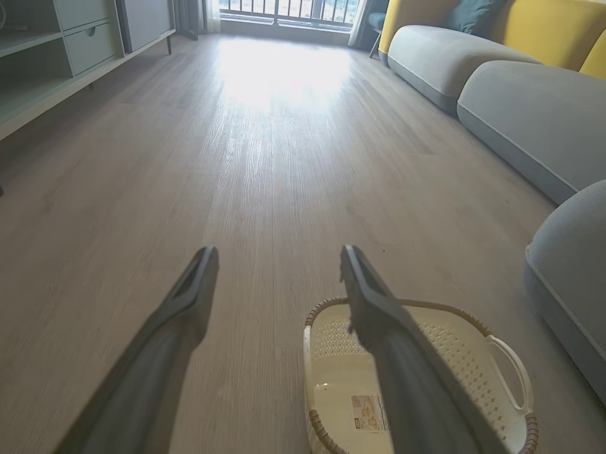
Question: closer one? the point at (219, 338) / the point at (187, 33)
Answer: the point at (219, 338)

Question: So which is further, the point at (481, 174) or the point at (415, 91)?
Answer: the point at (415, 91)

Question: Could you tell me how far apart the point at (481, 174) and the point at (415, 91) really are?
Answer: ~3.5 feet

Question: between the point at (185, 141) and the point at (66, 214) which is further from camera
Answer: the point at (185, 141)

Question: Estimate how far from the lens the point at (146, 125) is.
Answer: ~4.0 feet

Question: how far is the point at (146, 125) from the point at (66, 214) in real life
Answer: ~1.9 feet

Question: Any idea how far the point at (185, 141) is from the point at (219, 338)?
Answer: ~2.7 feet

